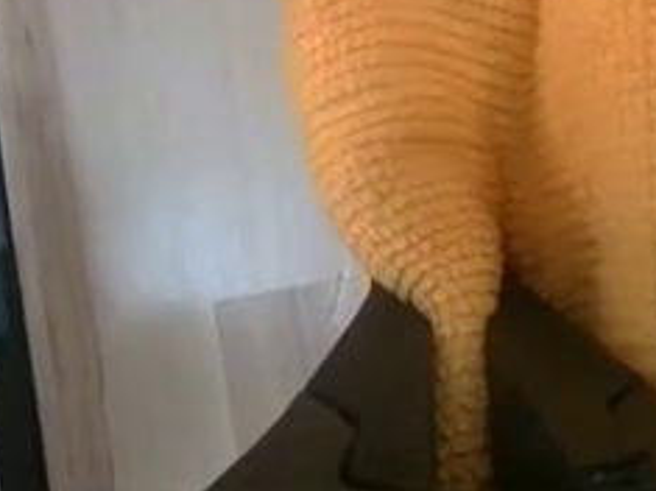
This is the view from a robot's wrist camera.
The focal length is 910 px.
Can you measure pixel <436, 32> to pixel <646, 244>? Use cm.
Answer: 2.9 cm
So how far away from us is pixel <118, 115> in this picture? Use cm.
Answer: 16.0 cm
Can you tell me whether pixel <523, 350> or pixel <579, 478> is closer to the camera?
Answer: Pixel <579, 478>
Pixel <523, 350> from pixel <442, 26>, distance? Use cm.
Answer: 3.3 cm
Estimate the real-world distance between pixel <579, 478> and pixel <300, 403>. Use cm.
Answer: 2.3 cm
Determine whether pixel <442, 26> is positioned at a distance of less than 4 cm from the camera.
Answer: No
